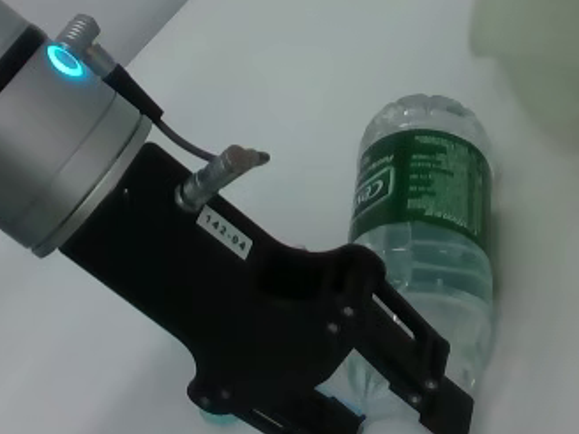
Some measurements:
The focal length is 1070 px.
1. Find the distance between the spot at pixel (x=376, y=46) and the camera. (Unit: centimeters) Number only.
62.8
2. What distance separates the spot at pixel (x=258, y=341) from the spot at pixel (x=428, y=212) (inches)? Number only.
4.1
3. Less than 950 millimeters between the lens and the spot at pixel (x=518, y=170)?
Yes.
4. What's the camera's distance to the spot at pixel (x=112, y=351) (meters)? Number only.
0.604
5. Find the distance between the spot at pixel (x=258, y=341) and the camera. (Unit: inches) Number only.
13.4
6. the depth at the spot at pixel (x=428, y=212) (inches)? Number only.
16.3
